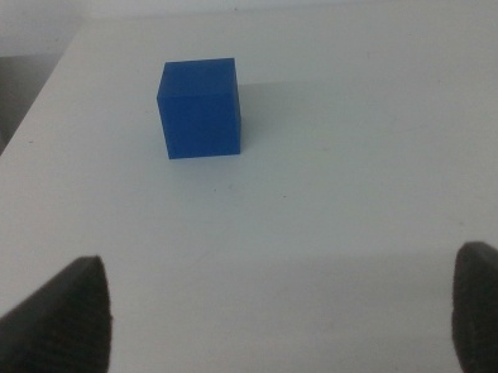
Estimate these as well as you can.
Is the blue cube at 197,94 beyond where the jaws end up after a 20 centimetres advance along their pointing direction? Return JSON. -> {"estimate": true}
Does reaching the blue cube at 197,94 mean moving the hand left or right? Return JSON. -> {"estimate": "left"}
